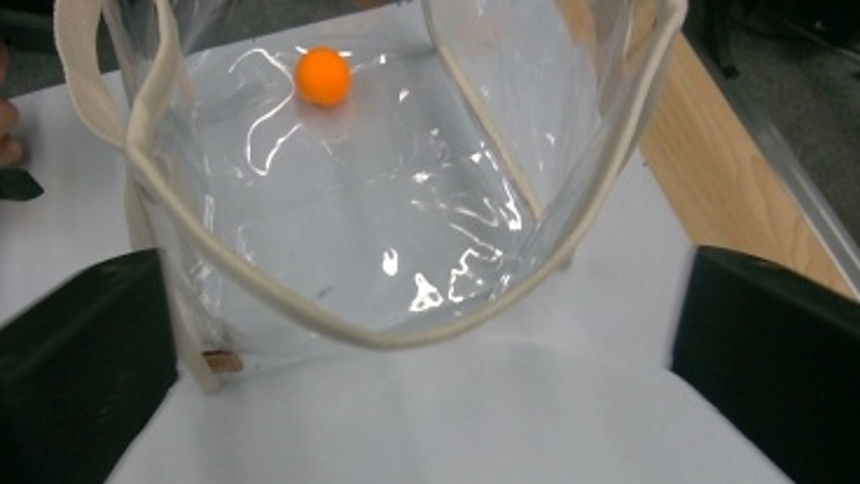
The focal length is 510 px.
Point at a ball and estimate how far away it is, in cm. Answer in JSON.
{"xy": [323, 78], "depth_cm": 36.1}
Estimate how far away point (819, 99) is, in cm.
112.1
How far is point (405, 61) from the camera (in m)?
0.396
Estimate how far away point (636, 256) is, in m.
0.339
